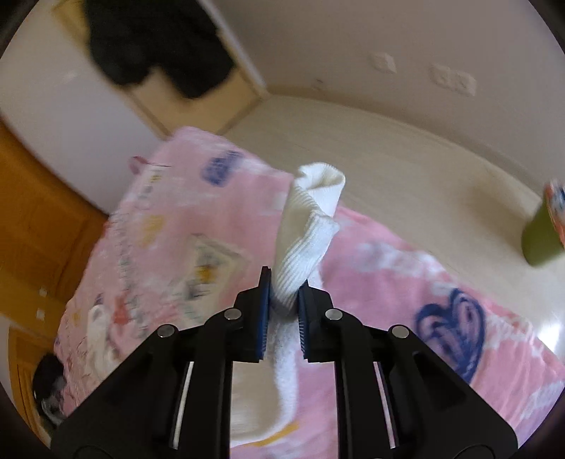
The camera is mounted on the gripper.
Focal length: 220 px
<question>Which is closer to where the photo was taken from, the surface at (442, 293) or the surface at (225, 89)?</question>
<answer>The surface at (442, 293) is nearer.</answer>
